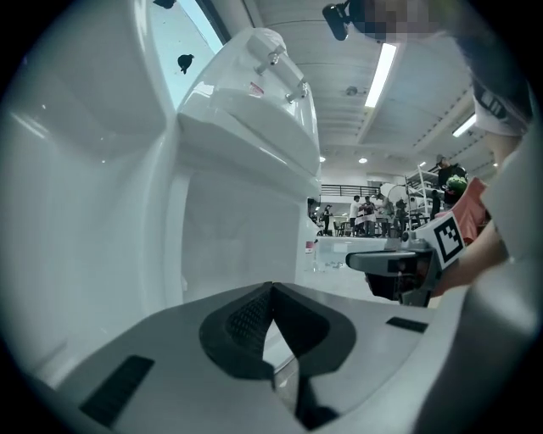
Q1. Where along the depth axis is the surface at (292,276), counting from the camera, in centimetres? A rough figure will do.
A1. 29cm

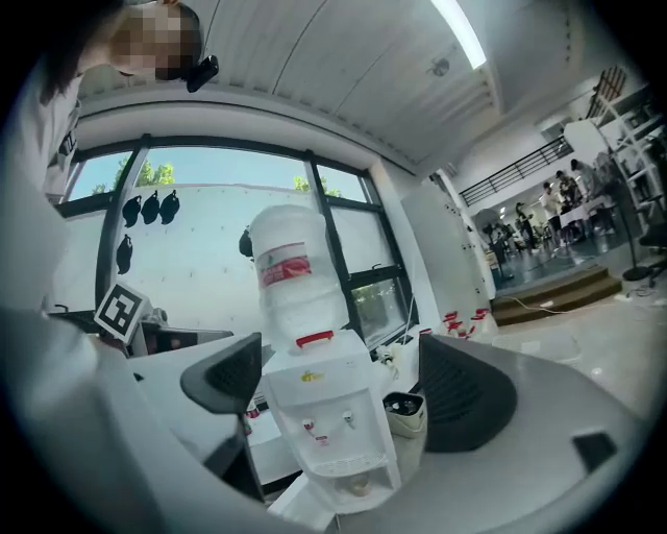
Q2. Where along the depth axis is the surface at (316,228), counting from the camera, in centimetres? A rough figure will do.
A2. 52cm

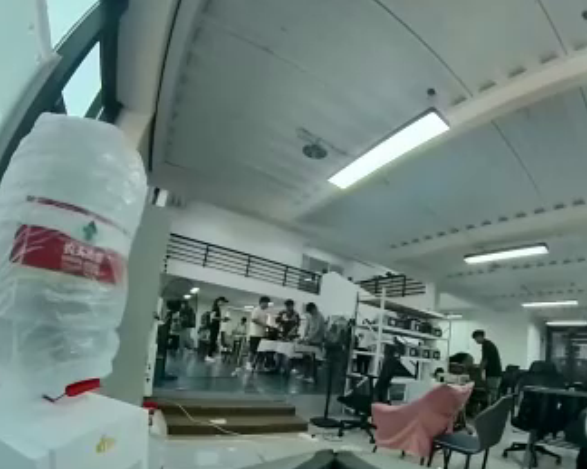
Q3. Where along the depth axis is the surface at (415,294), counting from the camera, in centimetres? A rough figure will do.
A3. 454cm

